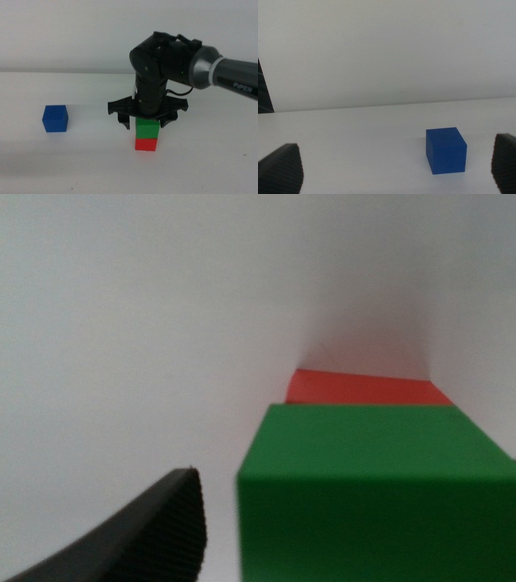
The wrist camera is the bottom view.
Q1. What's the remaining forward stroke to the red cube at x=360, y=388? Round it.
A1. 5 centimeters.

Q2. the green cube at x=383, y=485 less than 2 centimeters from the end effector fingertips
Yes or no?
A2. No.

